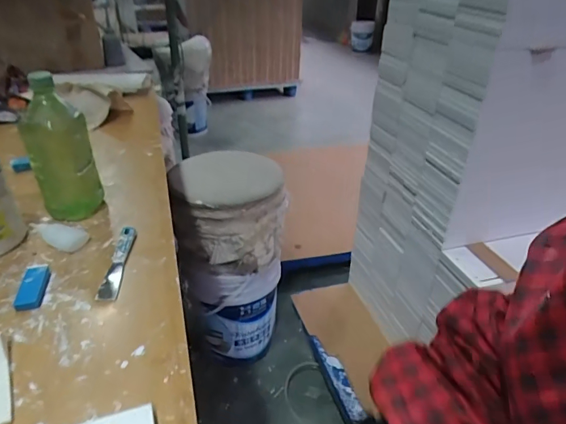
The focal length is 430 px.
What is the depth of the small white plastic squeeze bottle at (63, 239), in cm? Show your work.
Opposite edges: (30, 226), (89, 238)
Physical size across the line of sight: about 8.7 cm
Apparent size = sqrt((89 - 30)^2 + (238 - 226)^2) = 60 px
Distance = focal length * physical size / apparent size = 430 * 8.7 / 60 = 62.3 cm
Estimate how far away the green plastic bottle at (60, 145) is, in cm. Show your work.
Opposite edges: (34, 71), (83, 219)
Physical size across the line of sight: about 22.9 cm
Apparent size = sqrt((83 - 34)^2 + (219 - 71)^2) = 156 px
Distance = focal length * physical size / apparent size = 430 * 22.9 / 156 = 63.1 cm
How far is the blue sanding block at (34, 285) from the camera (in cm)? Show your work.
Opposite edges: (40, 265), (25, 310)
Physical size across the line of sight: about 6.0 cm
Apparent size = sqrt((40 - 25)^2 + (310 - 265)^2) = 47 px
Distance = focal length * physical size / apparent size = 430 * 6.0 / 47 = 54.9 cm
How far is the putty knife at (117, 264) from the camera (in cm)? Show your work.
Opposite edges: (132, 227), (104, 301)
Physical size across the line of sight: about 10.5 cm
Apparent size = sqrt((132 - 104)^2 + (301 - 227)^2) = 79 px
Distance = focal length * physical size / apparent size = 430 * 10.5 / 79 = 57.2 cm
